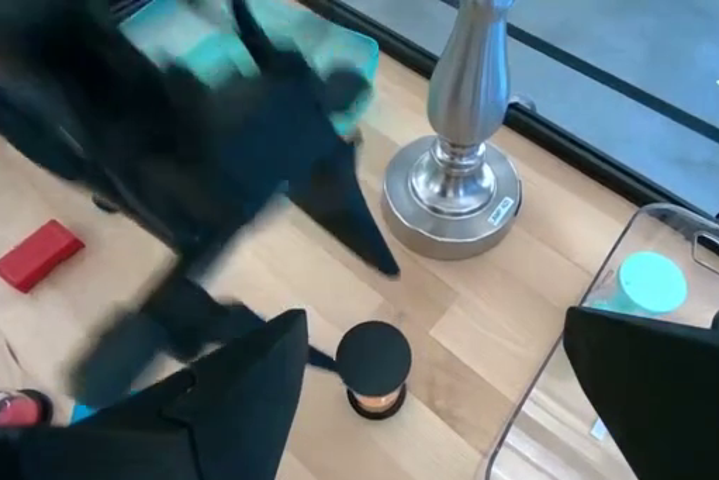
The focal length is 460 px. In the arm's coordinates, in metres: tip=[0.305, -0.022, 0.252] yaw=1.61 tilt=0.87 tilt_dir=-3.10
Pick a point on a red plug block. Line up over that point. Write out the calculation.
Red plug block: at (52, 245)
Going straight down, the gripper lands at: (416, 450)
Gap right in the picture ~ -0.322 m
Gap up in the picture ~ 0.164 m
Picture right, in the arm's axes = (cos(yaw), sin(yaw)) = (cos(1.61), sin(1.61)) = (-0.039, 0.999)
Picture up, in the arm's axes = (-sin(yaw), cos(yaw)) = (-0.999, -0.039)
Move = gap right * picture right + gap up * picture up = -0.322 * (-0.039, 0.999) + 0.164 * (-0.999, -0.039) = (-0.151, -0.328) m
New position = tip + move = (0.305, -0.022) + (-0.151, -0.328) = (0.154, -0.350) m
Distance to move = sqrt((-0.151)**2 + (-0.328)**2) = 0.361 m
Lined up to begin with (within 0.02 m)? 0.361 >= 0.02, so no
